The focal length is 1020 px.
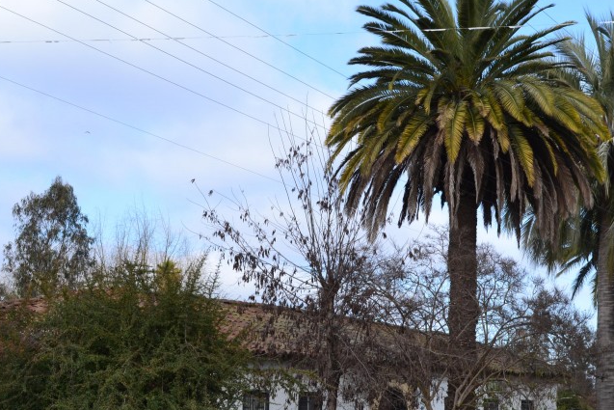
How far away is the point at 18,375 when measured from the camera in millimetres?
17863

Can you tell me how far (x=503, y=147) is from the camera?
24442 mm

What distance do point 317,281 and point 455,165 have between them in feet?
20.5

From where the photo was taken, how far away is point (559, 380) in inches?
1315

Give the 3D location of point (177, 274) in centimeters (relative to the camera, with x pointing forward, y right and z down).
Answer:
(1877, -236, 128)

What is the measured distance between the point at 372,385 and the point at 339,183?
5.58 meters

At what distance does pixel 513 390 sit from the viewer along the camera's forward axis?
2951 cm

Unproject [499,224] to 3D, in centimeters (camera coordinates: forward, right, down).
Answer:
(2837, 543, 54)

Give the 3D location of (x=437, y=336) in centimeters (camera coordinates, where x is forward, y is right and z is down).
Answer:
(2713, 351, 353)

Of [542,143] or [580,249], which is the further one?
[580,249]

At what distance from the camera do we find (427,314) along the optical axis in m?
27.1

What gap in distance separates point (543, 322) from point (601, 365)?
6605 mm

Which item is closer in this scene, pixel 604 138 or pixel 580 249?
pixel 604 138

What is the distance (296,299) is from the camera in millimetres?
21881

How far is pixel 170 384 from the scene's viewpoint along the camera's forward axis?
17111 millimetres

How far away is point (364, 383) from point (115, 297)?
712 centimetres

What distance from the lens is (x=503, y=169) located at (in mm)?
26667

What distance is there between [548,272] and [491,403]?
997cm

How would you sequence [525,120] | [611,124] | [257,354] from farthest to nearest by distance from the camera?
[611,124] → [525,120] → [257,354]

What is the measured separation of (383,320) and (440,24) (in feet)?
26.0

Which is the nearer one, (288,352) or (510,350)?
(288,352)

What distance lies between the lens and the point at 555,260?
36110 millimetres

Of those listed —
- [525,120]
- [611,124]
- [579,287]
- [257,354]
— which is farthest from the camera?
[579,287]
